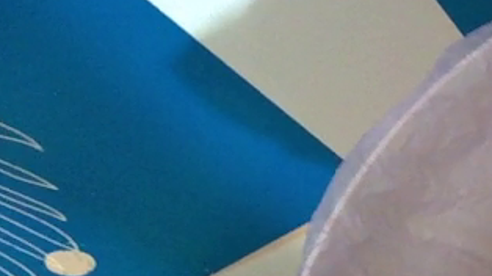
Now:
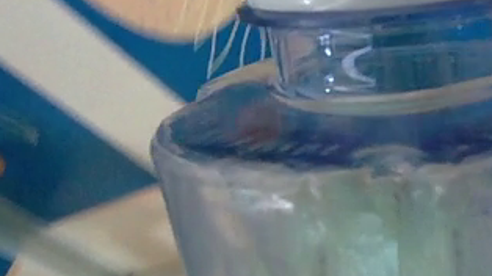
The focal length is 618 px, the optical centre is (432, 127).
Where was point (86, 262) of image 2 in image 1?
out of view
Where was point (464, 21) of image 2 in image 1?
moved
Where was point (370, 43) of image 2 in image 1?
out of view
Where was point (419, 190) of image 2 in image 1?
moved
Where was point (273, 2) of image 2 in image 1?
moved
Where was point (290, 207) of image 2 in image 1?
out of view
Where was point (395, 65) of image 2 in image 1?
out of view
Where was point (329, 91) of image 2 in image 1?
out of view
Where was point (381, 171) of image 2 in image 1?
out of view
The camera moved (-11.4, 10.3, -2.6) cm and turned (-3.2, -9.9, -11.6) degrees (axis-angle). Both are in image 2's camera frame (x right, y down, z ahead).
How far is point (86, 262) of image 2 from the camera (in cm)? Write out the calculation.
In image 1: out of view, so can't triangulate
Depth ≈ 88.6 cm
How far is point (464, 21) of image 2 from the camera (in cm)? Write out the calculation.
In image 1: it moved, so can't triangulate
Depth ≈ 6.2 cm
